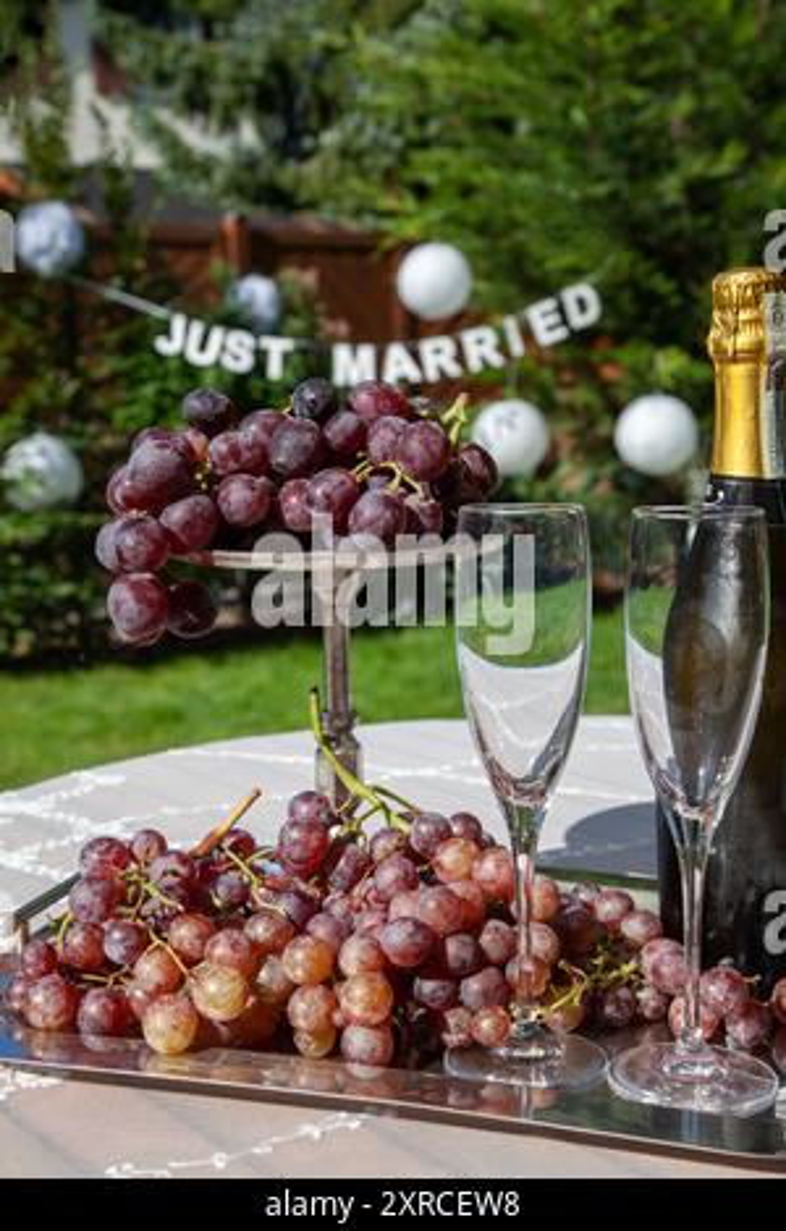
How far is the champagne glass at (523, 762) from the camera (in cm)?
80.2
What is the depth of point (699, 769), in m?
0.803
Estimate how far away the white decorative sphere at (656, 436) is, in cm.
507.4
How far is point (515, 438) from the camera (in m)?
5.094
